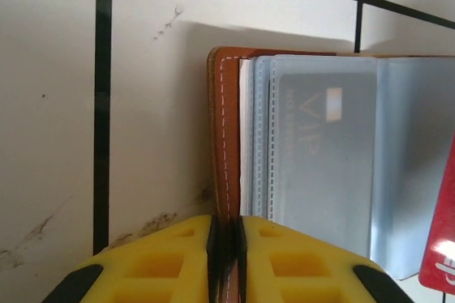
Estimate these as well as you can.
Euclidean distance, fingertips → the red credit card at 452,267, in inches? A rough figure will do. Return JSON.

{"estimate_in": 3}

